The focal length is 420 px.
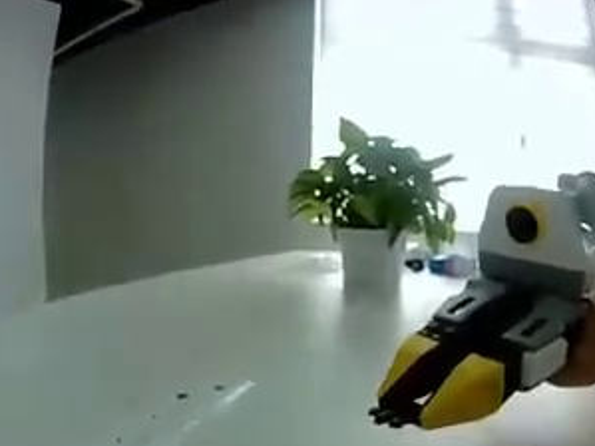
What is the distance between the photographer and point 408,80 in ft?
7.613

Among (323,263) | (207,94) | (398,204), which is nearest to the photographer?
(398,204)

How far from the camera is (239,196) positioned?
8.346 ft

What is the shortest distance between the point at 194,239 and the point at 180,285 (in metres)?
1.781

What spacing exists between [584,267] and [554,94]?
7.684 feet

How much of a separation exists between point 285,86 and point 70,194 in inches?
72.21

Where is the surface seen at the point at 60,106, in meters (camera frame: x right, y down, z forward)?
(-1.918, -1.097, 3.053)

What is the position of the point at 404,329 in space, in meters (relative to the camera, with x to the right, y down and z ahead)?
(0.146, 0.140, 0.543)

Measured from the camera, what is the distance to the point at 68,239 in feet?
9.850

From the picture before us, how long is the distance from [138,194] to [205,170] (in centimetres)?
55.0

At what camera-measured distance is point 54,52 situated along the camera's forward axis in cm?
292.7

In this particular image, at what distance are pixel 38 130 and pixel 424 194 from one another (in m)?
2.262

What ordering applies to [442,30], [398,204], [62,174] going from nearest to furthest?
1. [398,204]
2. [442,30]
3. [62,174]

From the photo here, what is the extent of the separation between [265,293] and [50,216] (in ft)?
9.860

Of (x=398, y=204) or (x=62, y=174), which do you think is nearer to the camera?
(x=398, y=204)

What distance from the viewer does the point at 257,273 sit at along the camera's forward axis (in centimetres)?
108.2

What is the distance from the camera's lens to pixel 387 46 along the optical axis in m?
2.365

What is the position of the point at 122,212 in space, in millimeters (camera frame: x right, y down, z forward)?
(-1224, -129, 2820)

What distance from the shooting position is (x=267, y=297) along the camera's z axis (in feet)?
2.509

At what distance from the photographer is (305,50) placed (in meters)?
2.444

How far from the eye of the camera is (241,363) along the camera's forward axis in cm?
40.2

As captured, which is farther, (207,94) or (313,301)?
(207,94)

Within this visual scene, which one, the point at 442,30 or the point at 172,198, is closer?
the point at 442,30
